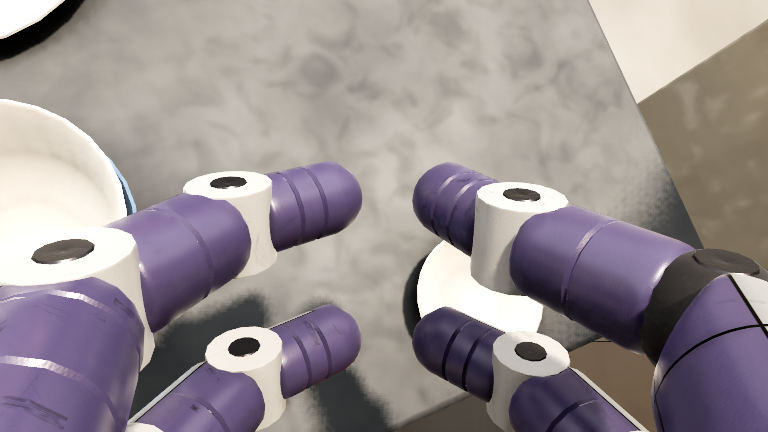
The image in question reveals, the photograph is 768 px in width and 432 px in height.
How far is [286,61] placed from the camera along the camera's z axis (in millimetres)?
347

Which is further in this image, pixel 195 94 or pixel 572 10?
pixel 572 10

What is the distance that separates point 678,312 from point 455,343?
0.094 meters

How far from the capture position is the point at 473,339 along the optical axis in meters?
0.190

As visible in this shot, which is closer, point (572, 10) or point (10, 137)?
point (10, 137)

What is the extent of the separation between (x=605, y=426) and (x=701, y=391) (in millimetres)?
75

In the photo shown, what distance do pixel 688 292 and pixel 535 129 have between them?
0.281 meters

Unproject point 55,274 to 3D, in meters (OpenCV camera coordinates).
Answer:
(-0.064, 0.011, 0.103)

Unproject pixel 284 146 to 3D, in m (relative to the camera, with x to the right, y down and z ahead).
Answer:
(-0.062, -0.044, 0.333)

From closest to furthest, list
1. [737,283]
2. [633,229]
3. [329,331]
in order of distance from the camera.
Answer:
[737,283], [633,229], [329,331]

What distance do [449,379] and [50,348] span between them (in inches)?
5.58

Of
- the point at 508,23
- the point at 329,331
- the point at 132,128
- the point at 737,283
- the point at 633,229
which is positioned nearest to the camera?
the point at 737,283

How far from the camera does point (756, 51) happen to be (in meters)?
0.457

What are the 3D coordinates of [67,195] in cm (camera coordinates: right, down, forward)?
(-16.2, -1.0, 27.1)

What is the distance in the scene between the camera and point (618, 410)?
0.156m

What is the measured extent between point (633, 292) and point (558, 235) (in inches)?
0.92

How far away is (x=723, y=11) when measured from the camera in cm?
142.6

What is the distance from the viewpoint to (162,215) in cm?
13.2

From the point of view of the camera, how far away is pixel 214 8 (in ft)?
1.131

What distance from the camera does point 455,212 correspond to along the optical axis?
16.2cm

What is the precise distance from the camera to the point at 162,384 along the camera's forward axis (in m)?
0.289

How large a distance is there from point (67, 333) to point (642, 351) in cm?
11.7

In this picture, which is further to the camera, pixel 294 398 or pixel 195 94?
pixel 195 94
